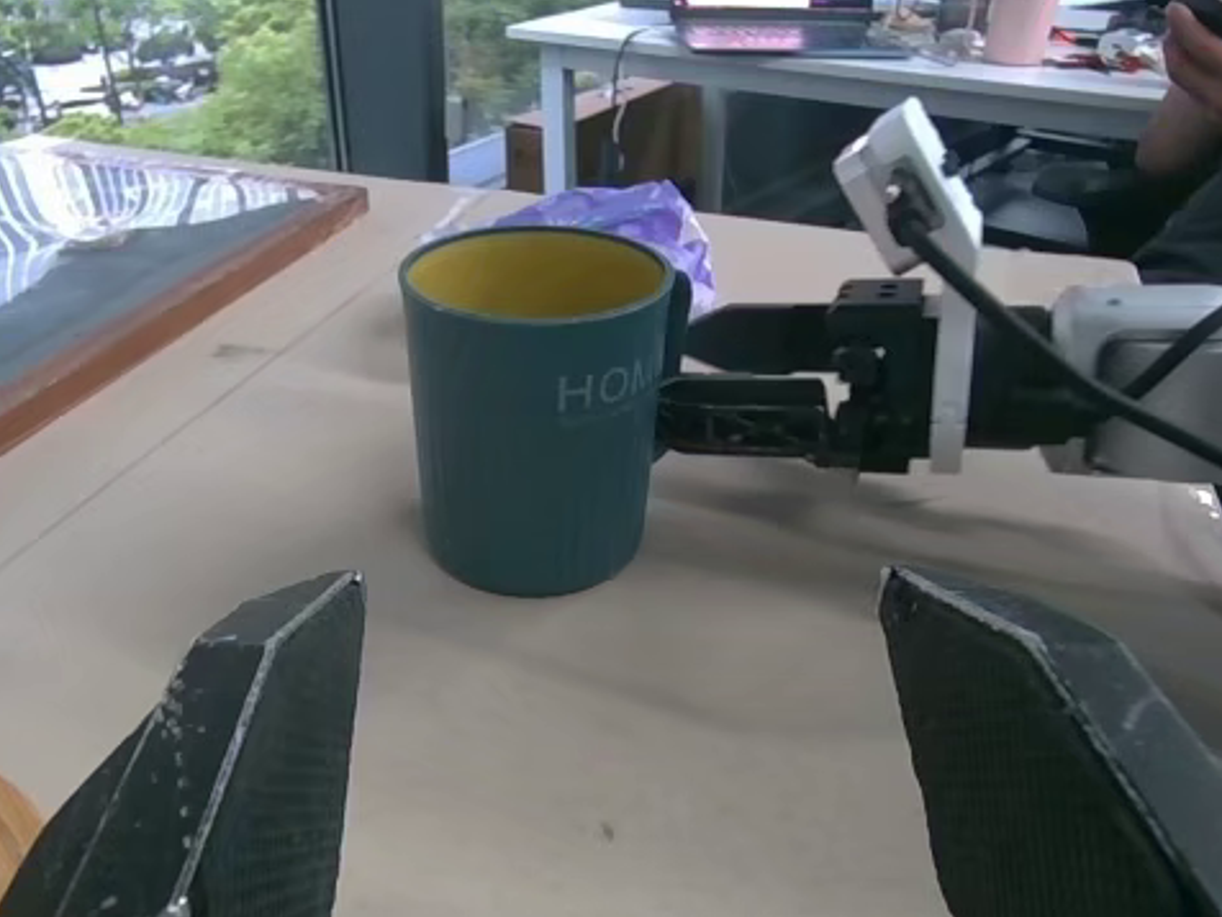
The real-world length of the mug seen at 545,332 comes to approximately 0.12 metres.
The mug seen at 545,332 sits 0.27 metres from the camera.
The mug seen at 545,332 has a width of 0.07 metres.
